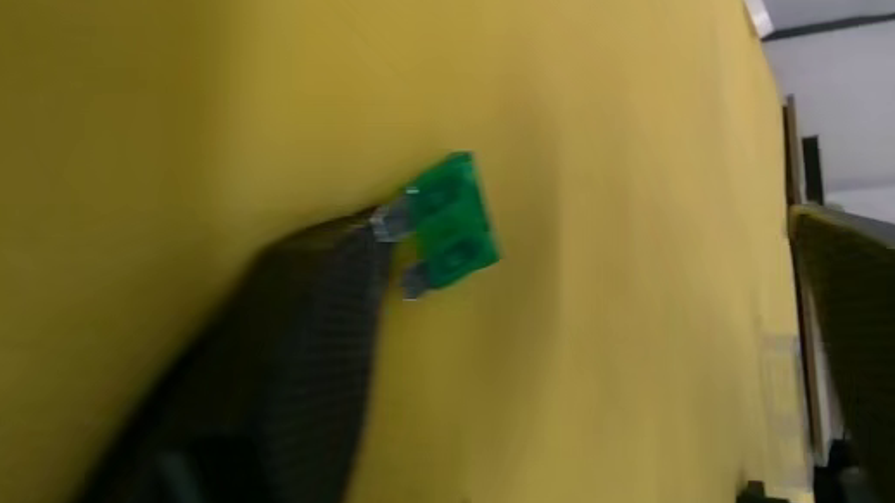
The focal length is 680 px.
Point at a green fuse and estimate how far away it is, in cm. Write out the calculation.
Location: (436, 211)
Edges: (416, 179), (464, 277)
Size in pixels = √((464 − 416)² + (277 − 179)²) = 109 px
True size ≈ 1.6 cm
Distance = focal length × true size ÷ size in pixels = 680 × 1.6 ÷ 109 = 10.0 cm
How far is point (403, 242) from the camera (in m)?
0.096
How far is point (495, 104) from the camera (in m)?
0.134
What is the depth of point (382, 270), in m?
0.089
